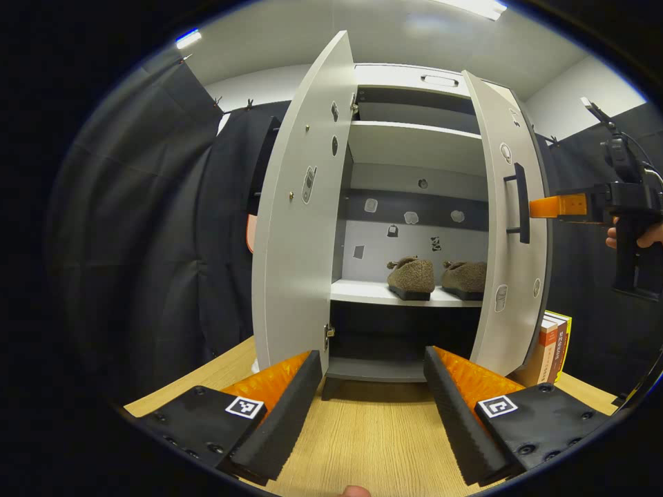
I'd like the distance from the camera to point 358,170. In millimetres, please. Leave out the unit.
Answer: 817
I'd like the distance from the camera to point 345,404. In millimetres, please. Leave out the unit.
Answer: 423
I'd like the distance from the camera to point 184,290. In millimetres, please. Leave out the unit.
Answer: 827
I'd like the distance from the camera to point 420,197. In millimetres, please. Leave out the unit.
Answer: 767
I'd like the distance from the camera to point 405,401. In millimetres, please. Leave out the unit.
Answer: 419
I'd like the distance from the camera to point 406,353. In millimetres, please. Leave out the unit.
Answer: 517
